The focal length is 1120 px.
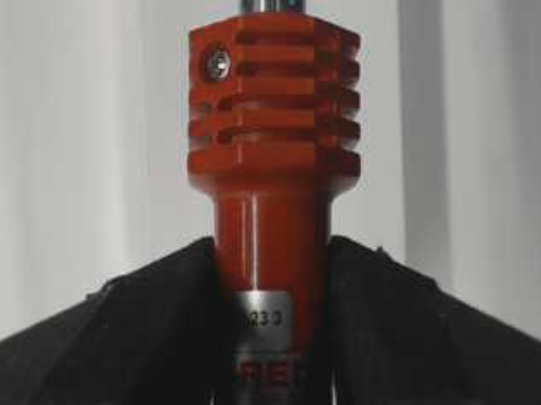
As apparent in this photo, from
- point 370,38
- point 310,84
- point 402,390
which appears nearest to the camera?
point 402,390

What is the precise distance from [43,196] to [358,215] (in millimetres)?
71

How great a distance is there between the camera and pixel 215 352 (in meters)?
0.149

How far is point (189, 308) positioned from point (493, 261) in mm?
152

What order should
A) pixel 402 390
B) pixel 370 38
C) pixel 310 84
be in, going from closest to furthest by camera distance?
pixel 402 390, pixel 310 84, pixel 370 38

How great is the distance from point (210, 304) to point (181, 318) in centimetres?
3.0

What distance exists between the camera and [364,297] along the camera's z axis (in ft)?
0.392

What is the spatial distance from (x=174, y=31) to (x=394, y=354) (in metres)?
0.151

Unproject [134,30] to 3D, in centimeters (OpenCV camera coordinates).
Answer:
(-3.1, -3.9, 25.3)

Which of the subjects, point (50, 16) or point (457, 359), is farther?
point (50, 16)

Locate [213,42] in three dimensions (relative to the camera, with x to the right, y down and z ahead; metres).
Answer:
(-0.008, -0.022, 0.154)

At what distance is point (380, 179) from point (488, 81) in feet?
0.128

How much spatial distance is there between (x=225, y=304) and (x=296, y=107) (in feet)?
0.093

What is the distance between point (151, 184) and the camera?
0.780 ft

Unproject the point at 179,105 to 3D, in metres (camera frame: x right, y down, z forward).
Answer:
(-0.019, -0.021, 0.238)

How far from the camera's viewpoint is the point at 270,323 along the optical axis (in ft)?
0.483

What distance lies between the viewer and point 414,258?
0.258m

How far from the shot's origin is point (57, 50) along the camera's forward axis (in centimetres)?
25.2

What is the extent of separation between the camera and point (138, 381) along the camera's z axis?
91 mm

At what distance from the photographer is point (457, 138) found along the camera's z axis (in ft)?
0.849

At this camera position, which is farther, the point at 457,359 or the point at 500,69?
the point at 500,69

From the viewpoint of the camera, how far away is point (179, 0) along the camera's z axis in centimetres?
23.9

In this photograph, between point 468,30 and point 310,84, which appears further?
point 468,30
